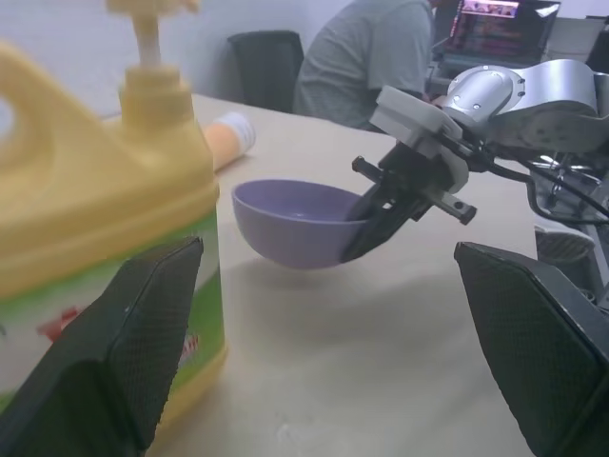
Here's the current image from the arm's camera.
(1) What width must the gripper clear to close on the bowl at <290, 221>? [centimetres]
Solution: 9.8cm
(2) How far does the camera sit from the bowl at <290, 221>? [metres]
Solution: 0.276m
